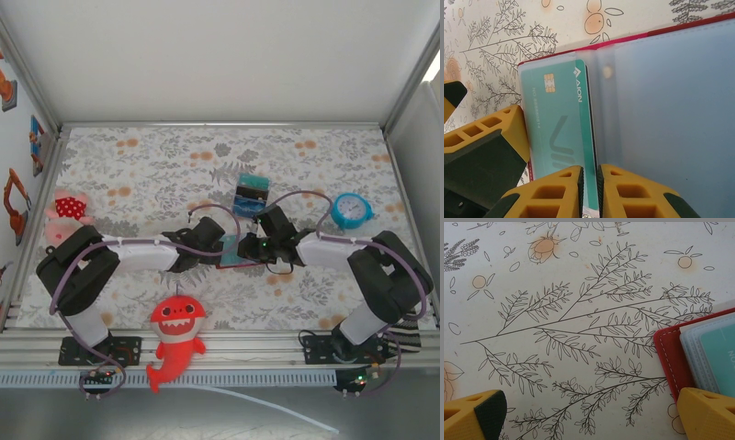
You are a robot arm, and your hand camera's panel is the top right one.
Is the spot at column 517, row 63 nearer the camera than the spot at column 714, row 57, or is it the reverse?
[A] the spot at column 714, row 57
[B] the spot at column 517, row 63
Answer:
[A]
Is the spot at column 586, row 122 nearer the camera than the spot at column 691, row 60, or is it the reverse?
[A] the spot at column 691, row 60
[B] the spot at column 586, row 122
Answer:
[A]
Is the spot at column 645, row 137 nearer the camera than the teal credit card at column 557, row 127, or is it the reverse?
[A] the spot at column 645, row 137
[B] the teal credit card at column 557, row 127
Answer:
[A]
